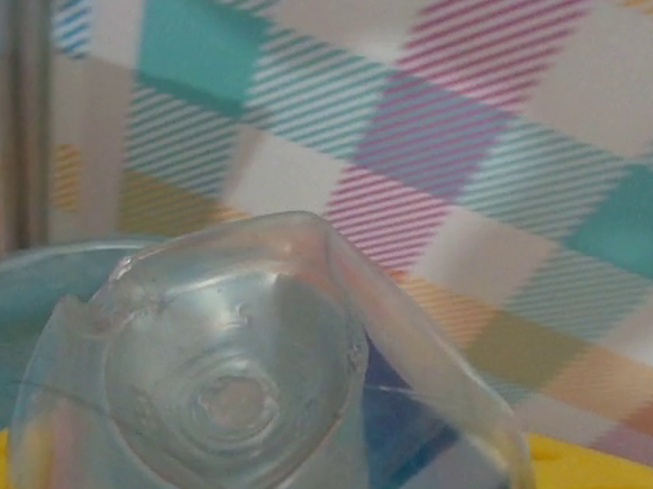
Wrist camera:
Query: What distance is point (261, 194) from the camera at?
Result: 508 millimetres
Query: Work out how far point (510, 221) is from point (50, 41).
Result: 371 millimetres
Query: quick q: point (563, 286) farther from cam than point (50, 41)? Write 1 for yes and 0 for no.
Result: 1
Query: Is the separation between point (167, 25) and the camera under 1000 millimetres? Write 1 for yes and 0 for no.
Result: 1
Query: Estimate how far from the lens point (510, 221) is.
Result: 483 millimetres
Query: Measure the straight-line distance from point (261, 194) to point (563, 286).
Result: 258 millimetres
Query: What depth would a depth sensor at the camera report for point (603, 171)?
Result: 438 millimetres
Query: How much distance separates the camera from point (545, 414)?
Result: 645 millimetres
